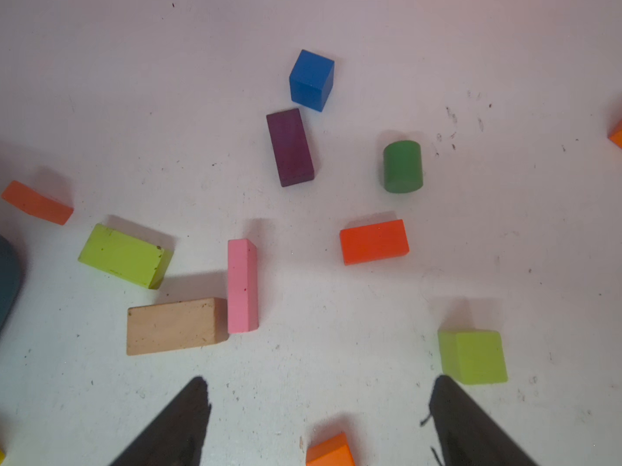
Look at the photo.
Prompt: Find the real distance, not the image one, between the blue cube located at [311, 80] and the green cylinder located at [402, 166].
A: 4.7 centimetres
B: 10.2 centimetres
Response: B: 10.2 centimetres

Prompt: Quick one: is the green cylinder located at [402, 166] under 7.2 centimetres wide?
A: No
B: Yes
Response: B: Yes

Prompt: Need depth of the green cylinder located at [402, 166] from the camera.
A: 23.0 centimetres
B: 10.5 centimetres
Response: A: 23.0 centimetres

